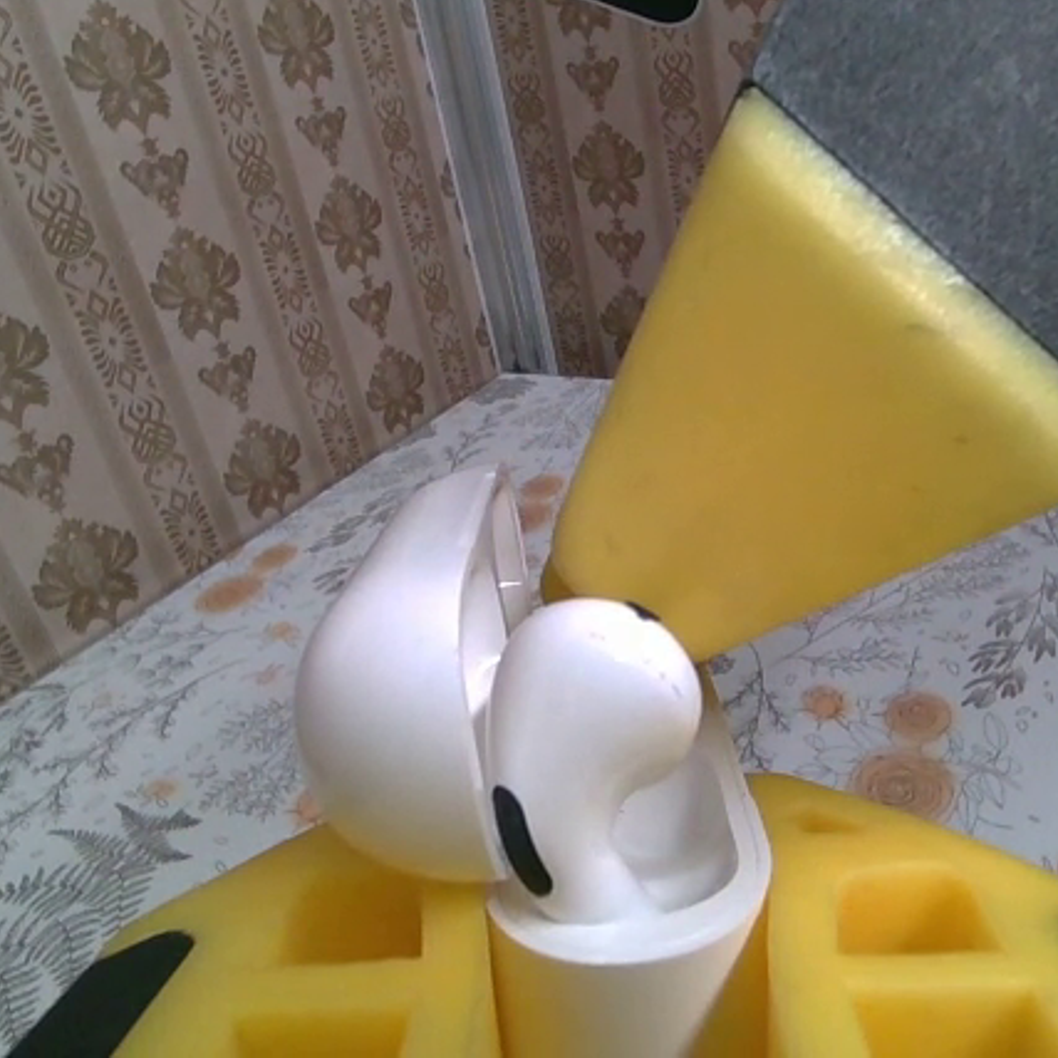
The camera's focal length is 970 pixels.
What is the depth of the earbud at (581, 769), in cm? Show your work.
Real size ≈ 2.1 cm
Endpoints: (549, 915), (618, 603)
Apparent size = √((618 - 549)² + (915 - 603)²) = 320 px
Distance = focal length · real size / apparent size = 970 · 2.1 / 320 = 6.4 cm
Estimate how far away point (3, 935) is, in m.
0.37
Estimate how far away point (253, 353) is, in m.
0.68
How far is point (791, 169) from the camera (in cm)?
6.1
